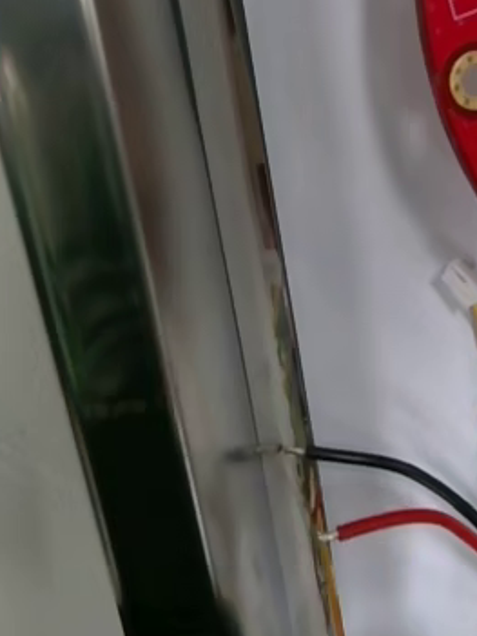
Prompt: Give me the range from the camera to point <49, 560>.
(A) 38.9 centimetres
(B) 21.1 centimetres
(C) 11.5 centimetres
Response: (C)

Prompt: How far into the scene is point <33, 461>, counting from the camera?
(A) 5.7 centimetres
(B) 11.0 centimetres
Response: (B)

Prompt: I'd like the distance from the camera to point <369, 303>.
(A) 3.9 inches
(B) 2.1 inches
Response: (A)

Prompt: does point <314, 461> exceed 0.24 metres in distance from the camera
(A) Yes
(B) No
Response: (B)

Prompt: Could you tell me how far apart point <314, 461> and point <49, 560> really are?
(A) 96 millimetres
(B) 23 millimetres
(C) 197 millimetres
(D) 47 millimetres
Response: (D)

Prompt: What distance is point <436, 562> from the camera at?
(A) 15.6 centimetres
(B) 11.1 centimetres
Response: (B)

